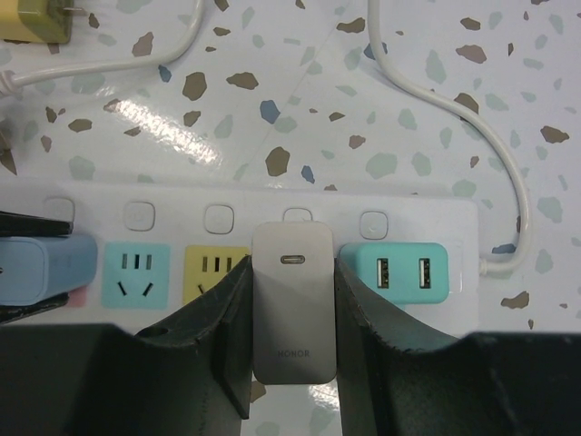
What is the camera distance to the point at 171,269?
0.609ft

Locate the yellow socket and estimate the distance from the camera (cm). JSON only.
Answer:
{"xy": [208, 268], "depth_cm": 18.7}

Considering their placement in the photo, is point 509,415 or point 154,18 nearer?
point 509,415

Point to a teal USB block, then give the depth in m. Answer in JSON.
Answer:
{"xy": [396, 272], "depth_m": 0.149}

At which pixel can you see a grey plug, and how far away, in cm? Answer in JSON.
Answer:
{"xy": [291, 309], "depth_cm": 12.3}

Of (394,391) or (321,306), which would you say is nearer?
(394,391)

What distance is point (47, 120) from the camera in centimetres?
21.7

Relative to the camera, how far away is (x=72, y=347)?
3.3cm

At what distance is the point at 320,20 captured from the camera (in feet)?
0.760

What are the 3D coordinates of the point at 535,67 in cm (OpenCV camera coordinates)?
(16.0, -10.5, 23.8)

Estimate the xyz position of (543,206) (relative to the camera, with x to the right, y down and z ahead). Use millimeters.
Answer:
(161, -11, 231)

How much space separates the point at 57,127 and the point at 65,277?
113 millimetres

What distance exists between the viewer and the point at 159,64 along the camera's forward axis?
0.224m

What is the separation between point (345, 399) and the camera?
104 mm

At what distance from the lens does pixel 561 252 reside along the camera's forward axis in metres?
0.230

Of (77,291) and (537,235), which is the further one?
(537,235)

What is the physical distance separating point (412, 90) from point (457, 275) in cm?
12.0

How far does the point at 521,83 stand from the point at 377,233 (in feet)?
0.499

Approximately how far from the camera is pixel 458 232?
0.656 ft

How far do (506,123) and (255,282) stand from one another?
0.679 ft
